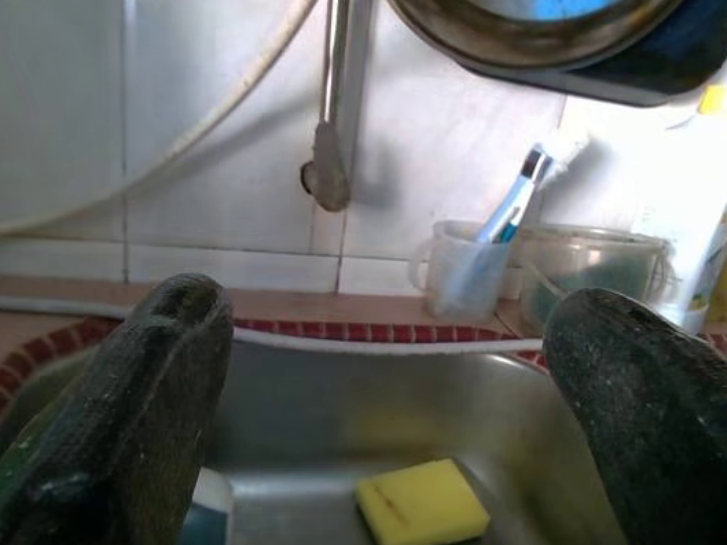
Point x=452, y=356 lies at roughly 465 millimeters from the camera.
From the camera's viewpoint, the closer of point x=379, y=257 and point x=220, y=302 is point x=220, y=302.
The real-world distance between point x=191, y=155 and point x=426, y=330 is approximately 246 millimeters.
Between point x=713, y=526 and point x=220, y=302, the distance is 77 millimeters.
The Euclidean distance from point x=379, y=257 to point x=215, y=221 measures 154 millimeters.
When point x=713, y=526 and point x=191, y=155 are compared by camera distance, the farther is point x=191, y=155.
